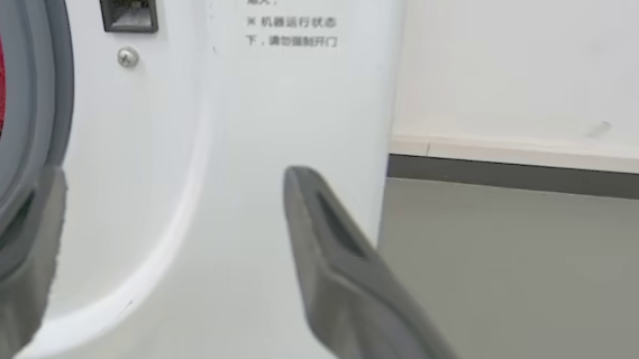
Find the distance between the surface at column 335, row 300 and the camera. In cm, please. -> It's 8.7 cm away.
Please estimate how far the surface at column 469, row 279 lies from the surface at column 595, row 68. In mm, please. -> That's roughly 315 mm.
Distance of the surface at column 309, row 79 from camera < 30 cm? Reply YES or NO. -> YES
